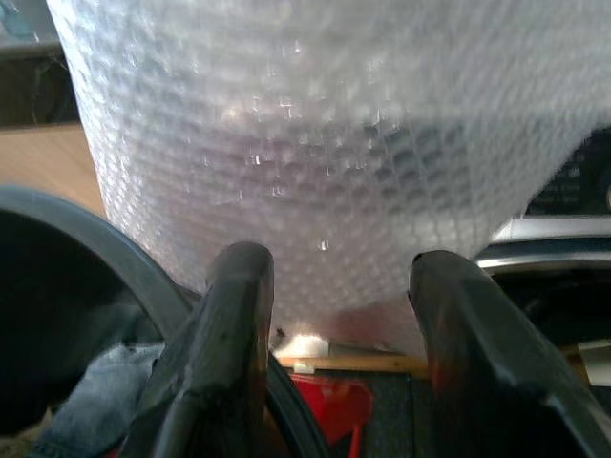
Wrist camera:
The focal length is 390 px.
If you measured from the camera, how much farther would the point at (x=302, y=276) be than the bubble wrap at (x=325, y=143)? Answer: Roughly 5.1 cm
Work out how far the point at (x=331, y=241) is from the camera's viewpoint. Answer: Roughly 15.7 cm
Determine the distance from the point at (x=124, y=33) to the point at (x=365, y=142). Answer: Roughly 7.5 cm
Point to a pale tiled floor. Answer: Pale tiled floor not visible
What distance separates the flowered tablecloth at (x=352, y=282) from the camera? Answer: Not in view
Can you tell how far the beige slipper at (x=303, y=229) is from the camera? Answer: No beige slipper visible
